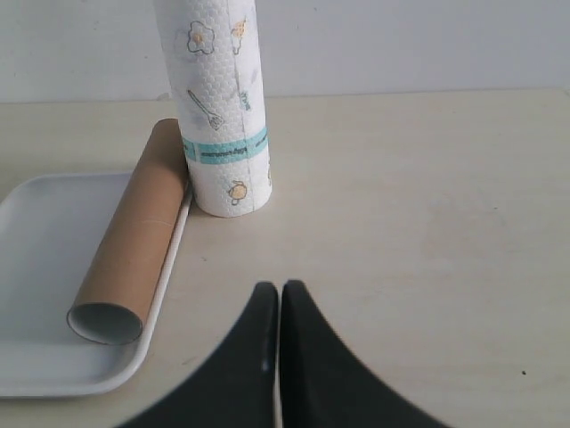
How much distance separates the camera from pixel column 423, row 126? Give it in metres. Format: JSON

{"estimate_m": 0.556}

How far into the scene is pixel column 500, row 91, counting from the camera? Give it in metres. Format: JSON

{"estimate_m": 0.630}

Estimate the distance from the camera to pixel column 394, row 17. Give it in metres. Format: JSON

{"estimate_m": 0.580}

Depth of pixel column 438, row 91 from the viewer? Give it in metres. Format: JSON

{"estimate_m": 0.641}

Would you say pixel column 326, row 241 or pixel column 429, row 60 is farther from the camera? Format: JSON

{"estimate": "pixel column 429, row 60"}

i need the depth for pixel column 207, row 91
Give it in metres. Format: JSON

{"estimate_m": 0.357}

